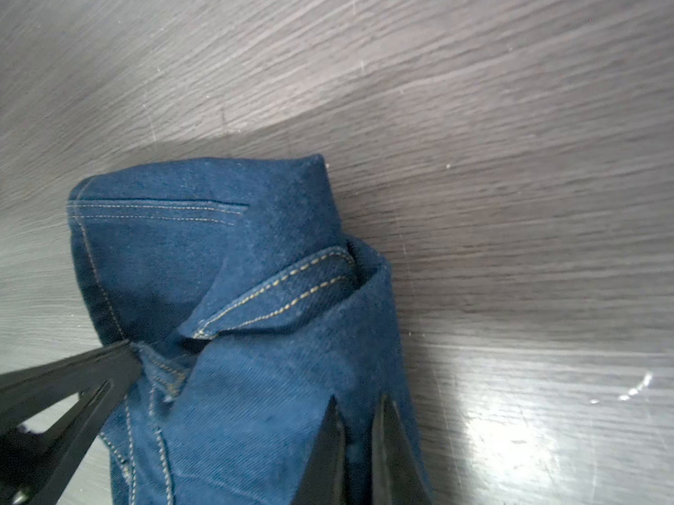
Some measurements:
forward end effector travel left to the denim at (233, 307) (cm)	3.9
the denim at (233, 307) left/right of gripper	left
